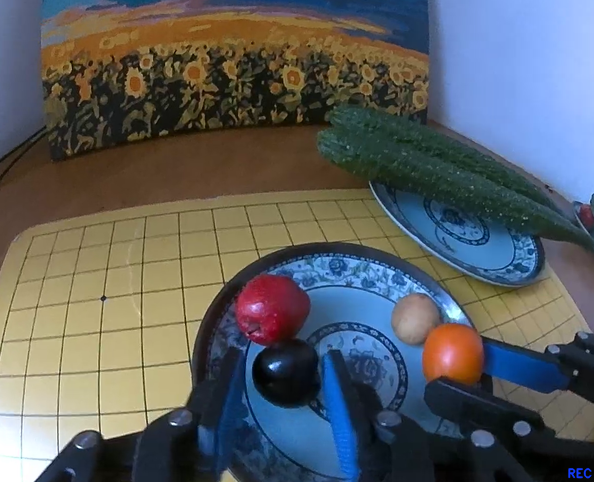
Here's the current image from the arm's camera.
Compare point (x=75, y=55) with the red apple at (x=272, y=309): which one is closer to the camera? red apple at (x=272, y=309)
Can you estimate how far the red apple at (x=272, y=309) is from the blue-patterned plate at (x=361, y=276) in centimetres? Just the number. 7.2
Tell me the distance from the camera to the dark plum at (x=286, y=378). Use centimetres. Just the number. 10.9
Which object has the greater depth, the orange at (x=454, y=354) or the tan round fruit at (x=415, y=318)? tan round fruit
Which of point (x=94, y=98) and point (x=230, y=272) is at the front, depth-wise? point (x=230, y=272)
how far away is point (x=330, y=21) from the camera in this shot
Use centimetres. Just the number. 31.3
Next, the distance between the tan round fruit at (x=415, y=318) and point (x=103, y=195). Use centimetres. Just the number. 24.2
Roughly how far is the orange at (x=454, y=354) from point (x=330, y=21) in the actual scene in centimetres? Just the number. 37.1
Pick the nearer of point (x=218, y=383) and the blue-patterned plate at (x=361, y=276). point (x=218, y=383)
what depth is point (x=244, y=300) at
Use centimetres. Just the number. 13.2
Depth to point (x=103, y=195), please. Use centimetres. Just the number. 22.2
